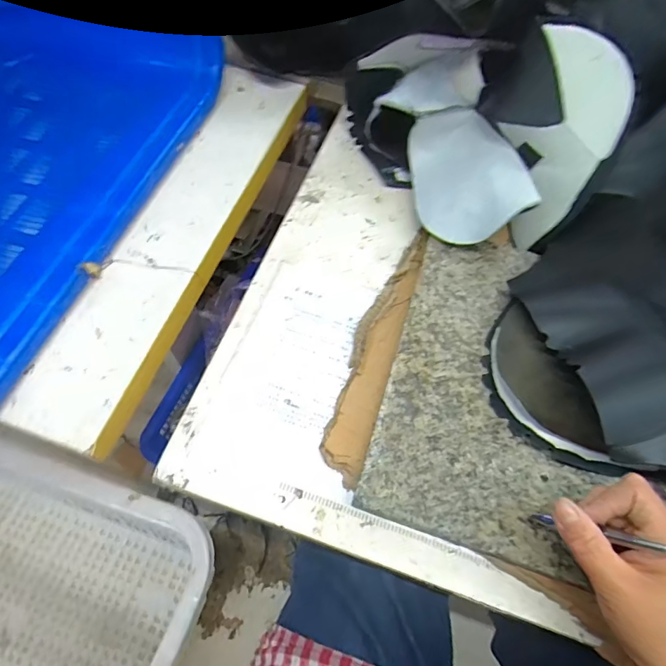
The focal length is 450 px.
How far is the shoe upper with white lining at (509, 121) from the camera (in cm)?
50.1
